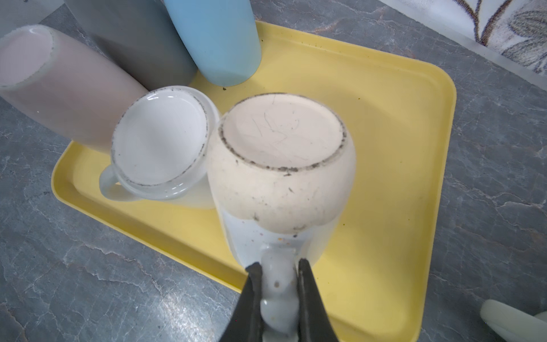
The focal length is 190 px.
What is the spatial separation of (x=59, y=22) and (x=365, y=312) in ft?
1.759

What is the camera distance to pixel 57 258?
7.92 inches

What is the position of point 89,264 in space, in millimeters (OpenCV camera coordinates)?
(-194, 96, 197)

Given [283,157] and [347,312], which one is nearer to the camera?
[283,157]

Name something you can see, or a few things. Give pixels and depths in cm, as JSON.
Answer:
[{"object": "mug", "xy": [281, 183], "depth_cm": 8.2}, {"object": "smooth yellow tray", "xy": [399, 133], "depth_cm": 20.6}]

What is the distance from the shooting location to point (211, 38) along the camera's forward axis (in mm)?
185

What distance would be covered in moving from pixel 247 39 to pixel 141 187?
167 millimetres

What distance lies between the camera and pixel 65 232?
8.19 inches

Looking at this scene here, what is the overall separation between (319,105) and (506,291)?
0.224m

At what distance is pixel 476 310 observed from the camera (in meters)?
0.163

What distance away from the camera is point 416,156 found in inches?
7.79

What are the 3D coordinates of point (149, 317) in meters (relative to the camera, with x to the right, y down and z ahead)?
(-0.122, 0.134, 0.180)

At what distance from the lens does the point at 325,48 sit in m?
0.239

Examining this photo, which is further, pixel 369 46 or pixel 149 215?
pixel 369 46

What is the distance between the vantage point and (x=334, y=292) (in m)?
0.172

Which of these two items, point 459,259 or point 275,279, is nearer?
point 275,279

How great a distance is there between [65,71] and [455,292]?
348 millimetres

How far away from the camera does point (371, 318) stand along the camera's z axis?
0.539 ft
